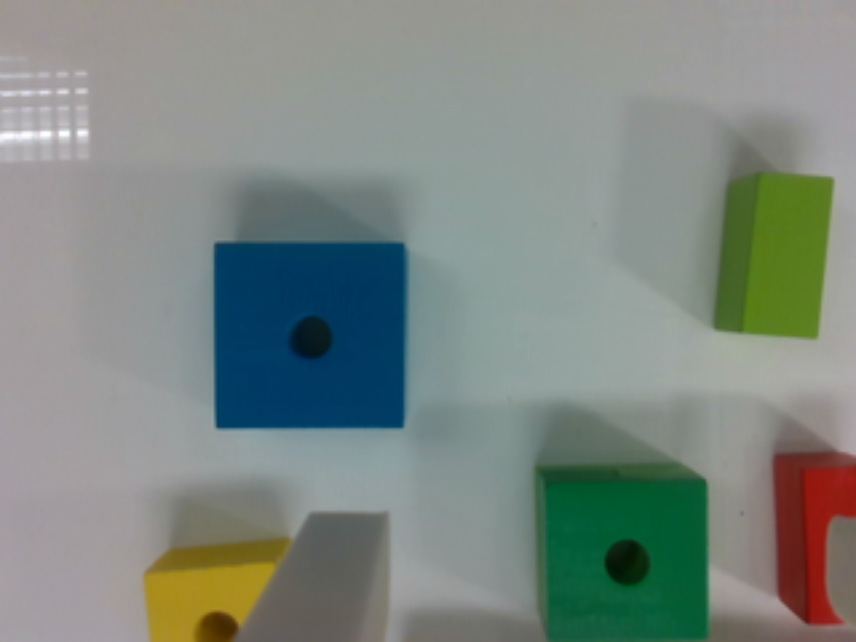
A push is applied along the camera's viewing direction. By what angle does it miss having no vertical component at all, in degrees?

87

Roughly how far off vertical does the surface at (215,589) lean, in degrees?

88

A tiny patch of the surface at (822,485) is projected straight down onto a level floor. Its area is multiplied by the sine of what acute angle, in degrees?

84

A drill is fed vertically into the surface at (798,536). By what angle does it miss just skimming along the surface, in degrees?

3

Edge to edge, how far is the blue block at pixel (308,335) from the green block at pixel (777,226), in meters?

0.122

